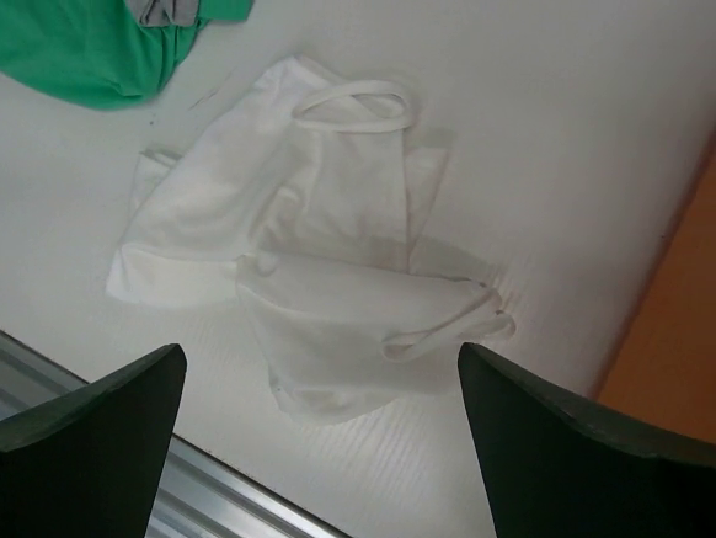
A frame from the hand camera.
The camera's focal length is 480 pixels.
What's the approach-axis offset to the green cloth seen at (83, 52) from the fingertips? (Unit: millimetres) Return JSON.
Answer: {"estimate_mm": 262}
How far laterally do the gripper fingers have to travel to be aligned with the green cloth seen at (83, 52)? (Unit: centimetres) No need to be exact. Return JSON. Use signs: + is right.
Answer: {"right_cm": -17}
